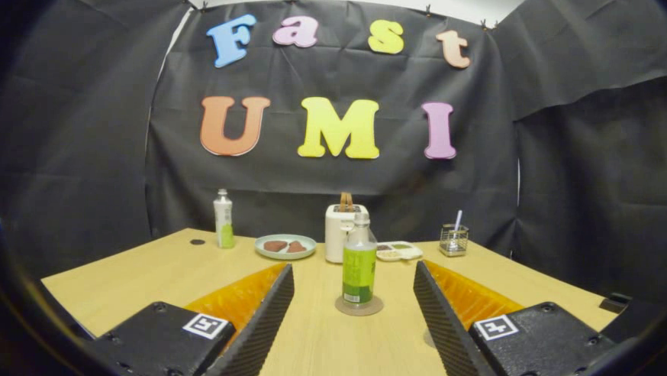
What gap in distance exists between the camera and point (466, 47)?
36.49 inches

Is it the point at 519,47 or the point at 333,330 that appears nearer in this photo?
the point at 333,330

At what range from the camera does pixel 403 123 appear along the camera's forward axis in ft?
3.148

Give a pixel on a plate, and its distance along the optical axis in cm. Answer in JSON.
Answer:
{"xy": [285, 246], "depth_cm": 77.7}

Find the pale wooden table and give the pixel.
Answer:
[131, 277]

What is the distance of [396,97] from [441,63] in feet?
1.085

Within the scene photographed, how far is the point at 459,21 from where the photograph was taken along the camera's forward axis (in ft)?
2.977

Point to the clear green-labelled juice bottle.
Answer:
(359, 263)

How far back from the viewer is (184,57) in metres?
0.873

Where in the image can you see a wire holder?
(453, 240)

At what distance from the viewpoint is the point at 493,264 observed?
54.4 cm

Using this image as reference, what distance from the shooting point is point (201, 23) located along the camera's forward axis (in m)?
0.875

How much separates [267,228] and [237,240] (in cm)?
14.7

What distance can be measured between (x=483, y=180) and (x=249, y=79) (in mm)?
1169

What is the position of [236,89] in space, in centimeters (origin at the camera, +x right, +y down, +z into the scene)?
(-43.5, -47.9, 93.3)

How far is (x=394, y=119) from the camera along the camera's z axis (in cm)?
96.1

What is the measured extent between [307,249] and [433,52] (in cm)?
112.0

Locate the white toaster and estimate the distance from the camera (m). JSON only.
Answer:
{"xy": [340, 232], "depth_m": 0.648}

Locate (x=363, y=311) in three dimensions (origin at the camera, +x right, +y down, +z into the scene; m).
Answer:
(0.047, 0.257, 0.389)

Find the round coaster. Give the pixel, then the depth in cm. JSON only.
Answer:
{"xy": [361, 309], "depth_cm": 39.8}

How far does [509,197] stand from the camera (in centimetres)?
93.1

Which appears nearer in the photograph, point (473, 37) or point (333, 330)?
point (333, 330)
